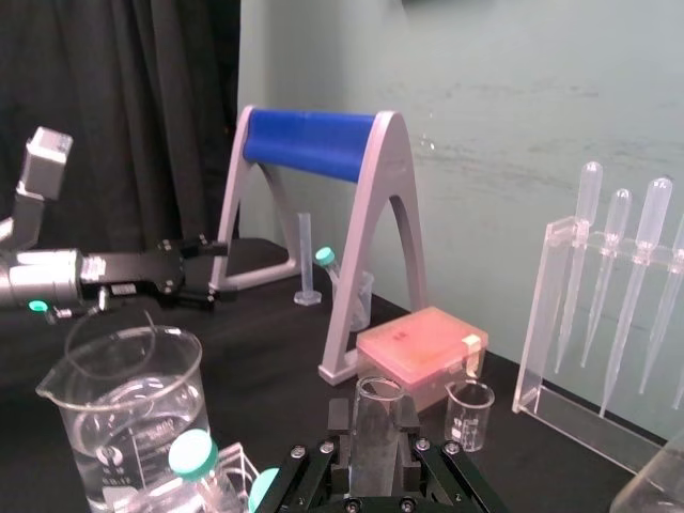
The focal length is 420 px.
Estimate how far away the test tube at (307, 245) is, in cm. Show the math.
True size ≈ 13.6 cm
Opposite edges: (307, 213), (307, 305)
Size in the image = 305 − 213 = 92 px
Depth = focal length × true size / size in the image = 420 × 13.6 / 92 = 62.1 cm
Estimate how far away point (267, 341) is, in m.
0.529
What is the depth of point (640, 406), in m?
0.611
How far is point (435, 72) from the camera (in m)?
0.790
